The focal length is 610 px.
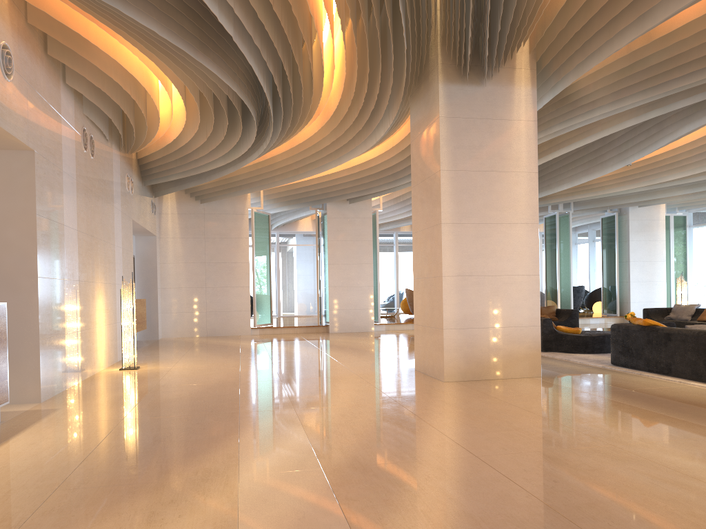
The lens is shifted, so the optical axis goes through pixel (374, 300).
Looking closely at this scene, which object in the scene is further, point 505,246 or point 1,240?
point 505,246

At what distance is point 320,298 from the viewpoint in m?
17.8

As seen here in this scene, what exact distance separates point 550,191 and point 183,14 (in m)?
11.6

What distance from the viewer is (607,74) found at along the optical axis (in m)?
7.93

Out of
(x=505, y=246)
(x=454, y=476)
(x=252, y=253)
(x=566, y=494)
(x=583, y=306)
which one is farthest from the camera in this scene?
(x=583, y=306)

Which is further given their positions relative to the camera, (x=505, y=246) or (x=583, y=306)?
(x=583, y=306)

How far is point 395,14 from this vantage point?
819 centimetres

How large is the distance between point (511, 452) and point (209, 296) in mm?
13268

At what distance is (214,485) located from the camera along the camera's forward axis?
3.45m

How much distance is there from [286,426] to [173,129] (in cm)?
795

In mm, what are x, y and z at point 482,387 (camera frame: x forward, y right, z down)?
(6768, 1196, 971)

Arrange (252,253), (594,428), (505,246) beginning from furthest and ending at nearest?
(252,253) → (505,246) → (594,428)

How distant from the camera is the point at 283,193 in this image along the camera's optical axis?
54.8 ft

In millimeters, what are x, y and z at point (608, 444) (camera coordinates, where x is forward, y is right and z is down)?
(4188, 1605, 993)

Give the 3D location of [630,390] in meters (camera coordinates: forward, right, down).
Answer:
(6.40, 2.68, 0.95)

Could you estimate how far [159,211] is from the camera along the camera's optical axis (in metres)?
15.9

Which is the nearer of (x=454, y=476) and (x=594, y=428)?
(x=454, y=476)

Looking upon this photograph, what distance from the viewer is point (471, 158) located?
727cm

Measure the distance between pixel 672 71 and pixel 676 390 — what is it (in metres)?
3.88

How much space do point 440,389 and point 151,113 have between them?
7.79 m

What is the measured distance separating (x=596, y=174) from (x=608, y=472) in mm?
11138

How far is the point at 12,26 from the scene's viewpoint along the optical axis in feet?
18.8

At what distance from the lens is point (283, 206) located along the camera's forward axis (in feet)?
57.1
